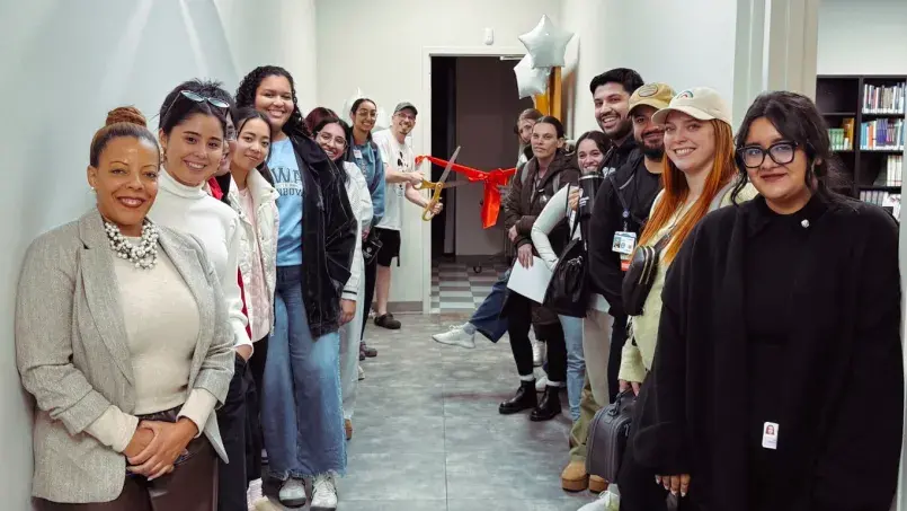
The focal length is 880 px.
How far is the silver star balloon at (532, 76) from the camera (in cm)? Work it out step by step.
Endpoints: (528, 54), (528, 97)
Actual size: about 33.1 cm
Size in the image = 97 - 54 = 43 px
Distance = focal length * actual size / size in the image = 880 * 33.1 / 43 = 677.4 cm
